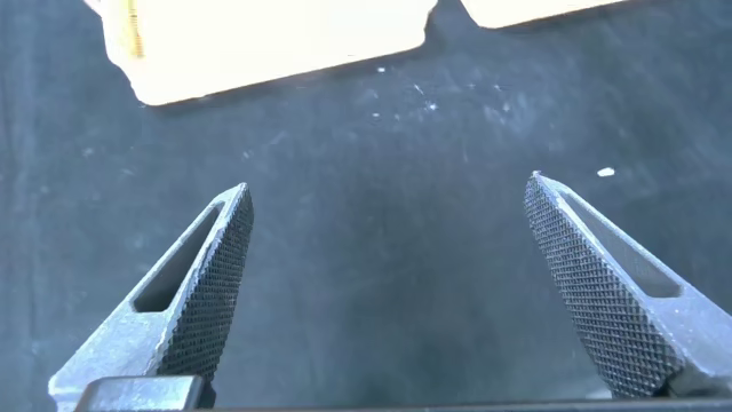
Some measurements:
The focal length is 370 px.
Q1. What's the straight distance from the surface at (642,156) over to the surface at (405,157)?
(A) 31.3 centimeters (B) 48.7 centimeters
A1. (A)

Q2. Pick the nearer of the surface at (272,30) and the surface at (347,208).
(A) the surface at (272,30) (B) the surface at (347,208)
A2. (B)

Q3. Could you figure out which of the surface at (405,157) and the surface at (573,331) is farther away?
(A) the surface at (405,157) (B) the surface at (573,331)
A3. (A)

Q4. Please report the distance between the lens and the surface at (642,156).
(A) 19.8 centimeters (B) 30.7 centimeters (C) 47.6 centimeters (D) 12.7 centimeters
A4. (C)

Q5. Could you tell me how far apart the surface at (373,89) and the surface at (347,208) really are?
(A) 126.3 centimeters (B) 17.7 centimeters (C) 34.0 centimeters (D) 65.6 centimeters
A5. (B)

